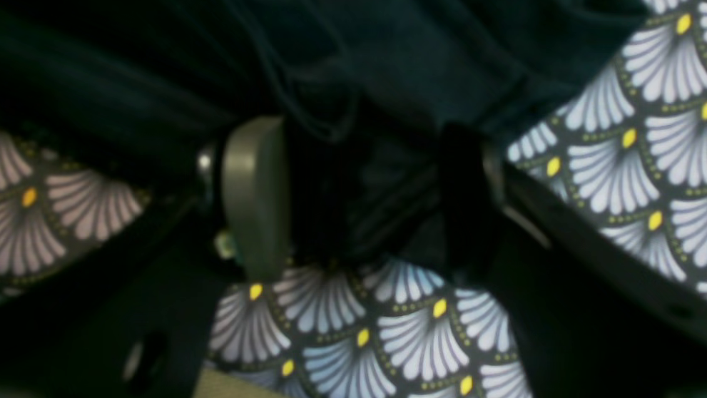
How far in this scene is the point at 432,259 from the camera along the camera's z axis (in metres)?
0.129

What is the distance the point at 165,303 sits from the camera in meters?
0.071

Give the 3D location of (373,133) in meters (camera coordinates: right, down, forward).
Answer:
(0.006, -0.019, 0.112)

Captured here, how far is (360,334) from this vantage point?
13.6 centimetres

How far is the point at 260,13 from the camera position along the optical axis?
0.105 m

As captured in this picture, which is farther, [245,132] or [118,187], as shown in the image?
[118,187]

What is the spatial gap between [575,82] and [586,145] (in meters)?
0.025

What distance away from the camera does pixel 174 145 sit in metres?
0.112

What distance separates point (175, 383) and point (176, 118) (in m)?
0.069

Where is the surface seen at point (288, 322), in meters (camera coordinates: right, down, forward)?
(-0.022, 0.042, 0.135)

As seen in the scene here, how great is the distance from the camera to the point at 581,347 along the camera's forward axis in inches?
2.55

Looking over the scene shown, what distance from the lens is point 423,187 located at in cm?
11.3

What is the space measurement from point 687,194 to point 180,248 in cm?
15.9

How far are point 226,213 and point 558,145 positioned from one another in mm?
110

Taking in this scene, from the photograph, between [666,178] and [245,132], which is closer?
[245,132]

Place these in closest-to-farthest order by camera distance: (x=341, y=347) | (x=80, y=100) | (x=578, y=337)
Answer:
(x=578, y=337), (x=80, y=100), (x=341, y=347)

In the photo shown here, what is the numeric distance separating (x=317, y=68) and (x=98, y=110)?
62 mm

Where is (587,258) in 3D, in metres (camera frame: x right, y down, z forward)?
(0.037, 0.009, 0.062)

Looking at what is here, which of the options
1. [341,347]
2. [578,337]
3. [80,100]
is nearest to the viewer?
[578,337]

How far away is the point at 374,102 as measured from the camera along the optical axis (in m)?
0.109

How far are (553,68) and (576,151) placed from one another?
34 mm

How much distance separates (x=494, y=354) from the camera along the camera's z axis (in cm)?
13.7
